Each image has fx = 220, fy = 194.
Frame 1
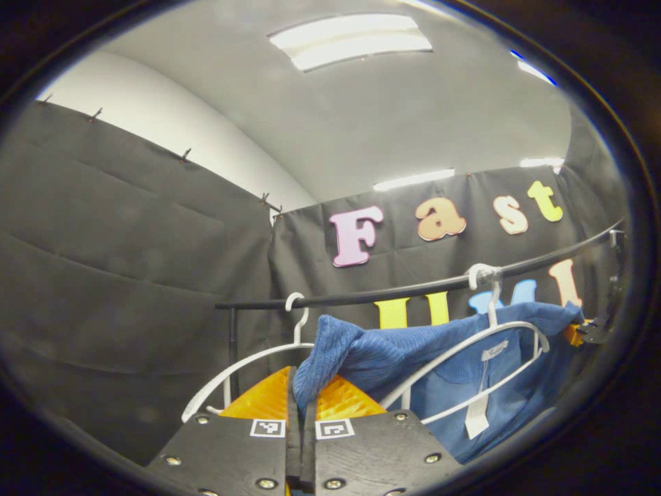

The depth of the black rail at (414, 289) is 27 cm.
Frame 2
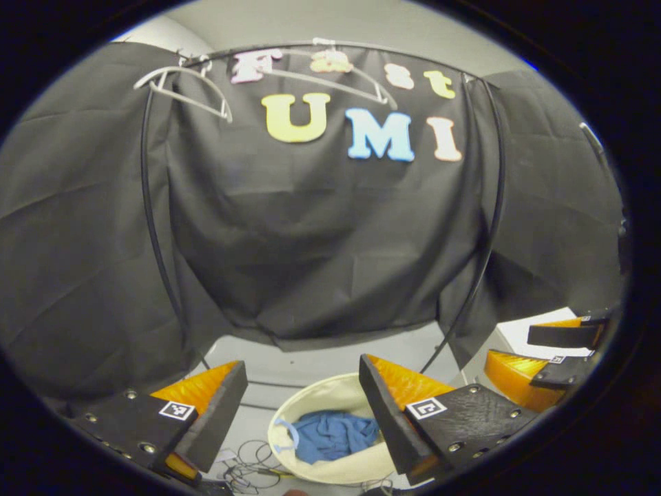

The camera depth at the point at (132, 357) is 51 cm.
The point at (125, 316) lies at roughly 54 cm from the camera.
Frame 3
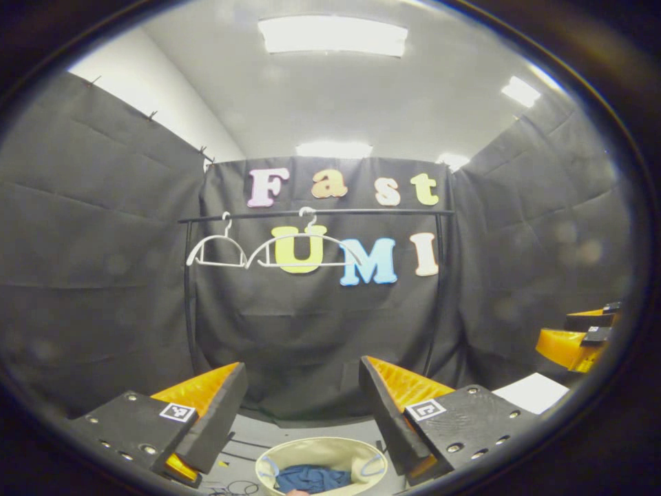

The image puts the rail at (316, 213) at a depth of 70 cm.
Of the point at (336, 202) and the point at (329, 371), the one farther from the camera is the point at (336, 202).
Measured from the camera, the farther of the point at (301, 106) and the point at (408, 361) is the point at (301, 106).
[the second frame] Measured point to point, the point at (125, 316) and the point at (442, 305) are 176 cm apart.
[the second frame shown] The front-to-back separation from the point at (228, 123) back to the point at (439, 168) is 18 cm.
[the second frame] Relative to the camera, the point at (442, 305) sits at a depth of 132 cm.
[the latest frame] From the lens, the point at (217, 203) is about 135 cm away.
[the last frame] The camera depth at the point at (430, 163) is 156 cm.
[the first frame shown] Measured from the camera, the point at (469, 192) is 98 cm away.
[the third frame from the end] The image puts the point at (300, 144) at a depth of 217 cm.
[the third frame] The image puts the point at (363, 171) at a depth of 151 cm.
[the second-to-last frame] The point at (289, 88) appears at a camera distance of 84 cm.
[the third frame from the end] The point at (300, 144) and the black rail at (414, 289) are 237 cm apart.
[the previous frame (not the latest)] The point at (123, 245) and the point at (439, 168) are 154 cm apart.
